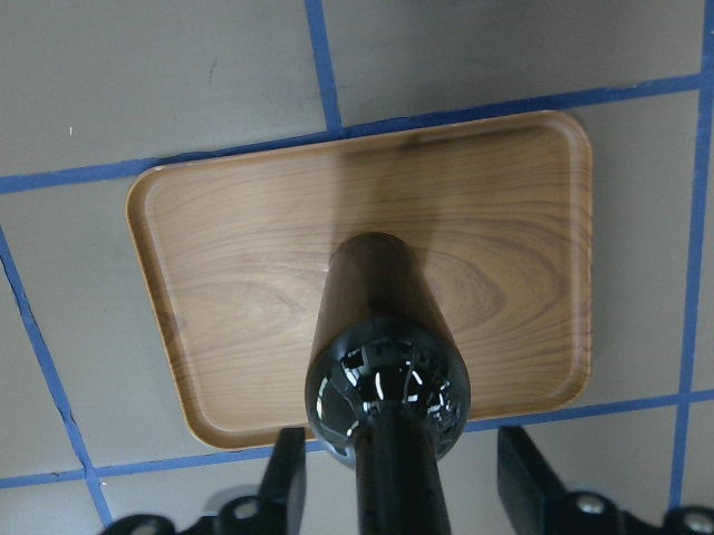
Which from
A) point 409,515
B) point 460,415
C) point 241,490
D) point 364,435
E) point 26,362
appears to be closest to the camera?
point 409,515

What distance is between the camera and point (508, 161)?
0.345m

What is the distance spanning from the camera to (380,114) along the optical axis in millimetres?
335

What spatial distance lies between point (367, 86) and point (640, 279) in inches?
9.47

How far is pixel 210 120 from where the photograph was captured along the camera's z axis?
33.4 centimetres

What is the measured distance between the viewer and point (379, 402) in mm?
179

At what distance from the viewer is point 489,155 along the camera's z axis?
1.128 feet

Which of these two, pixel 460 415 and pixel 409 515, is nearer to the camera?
pixel 409 515

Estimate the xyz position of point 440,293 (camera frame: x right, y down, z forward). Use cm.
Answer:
(5.7, 2.0, 37.6)

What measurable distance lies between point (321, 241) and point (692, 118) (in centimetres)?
26.0

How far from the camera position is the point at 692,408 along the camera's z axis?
415mm

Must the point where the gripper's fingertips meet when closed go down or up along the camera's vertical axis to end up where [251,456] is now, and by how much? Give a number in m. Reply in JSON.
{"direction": "down", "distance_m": 0.097}

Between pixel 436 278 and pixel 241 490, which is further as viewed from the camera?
pixel 241 490

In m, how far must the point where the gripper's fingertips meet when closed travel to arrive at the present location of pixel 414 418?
0.017

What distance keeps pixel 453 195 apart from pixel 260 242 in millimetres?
137

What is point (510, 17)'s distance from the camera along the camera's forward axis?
318mm

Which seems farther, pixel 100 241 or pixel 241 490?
pixel 241 490

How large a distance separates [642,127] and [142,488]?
1.543ft

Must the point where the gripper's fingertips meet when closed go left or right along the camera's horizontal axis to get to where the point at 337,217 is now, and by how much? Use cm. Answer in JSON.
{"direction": "left", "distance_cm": 2.9}

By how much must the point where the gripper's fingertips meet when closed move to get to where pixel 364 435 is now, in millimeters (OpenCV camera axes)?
(-11, -2, 12)

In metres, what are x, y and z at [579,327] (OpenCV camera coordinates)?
(0.163, 0.046, 0.387)

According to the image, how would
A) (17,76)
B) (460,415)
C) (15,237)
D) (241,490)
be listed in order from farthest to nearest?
(241,490), (15,237), (17,76), (460,415)

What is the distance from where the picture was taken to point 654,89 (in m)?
0.333

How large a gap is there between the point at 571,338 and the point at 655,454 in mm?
140

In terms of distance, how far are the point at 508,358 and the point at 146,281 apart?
27.1 centimetres

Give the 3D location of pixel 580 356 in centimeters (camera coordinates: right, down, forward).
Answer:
(16.7, 6.9, 39.4)

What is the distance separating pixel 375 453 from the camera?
159 millimetres
